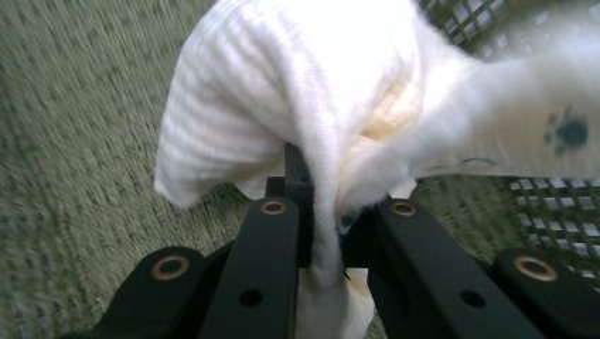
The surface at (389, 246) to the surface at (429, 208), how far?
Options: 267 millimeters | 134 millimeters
134 millimeters
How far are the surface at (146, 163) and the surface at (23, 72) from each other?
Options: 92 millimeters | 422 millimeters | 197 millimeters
92 millimeters
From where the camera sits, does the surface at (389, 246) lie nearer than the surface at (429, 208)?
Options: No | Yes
Yes
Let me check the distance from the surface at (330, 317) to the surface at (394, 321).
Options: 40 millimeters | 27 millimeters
27 millimeters
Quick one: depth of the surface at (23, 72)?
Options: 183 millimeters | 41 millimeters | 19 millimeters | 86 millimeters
183 millimeters
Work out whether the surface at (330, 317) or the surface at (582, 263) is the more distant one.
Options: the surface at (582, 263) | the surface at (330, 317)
the surface at (582, 263)
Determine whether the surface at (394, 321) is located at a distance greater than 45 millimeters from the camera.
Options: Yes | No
Yes
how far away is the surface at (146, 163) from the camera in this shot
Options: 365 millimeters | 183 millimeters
183 millimeters
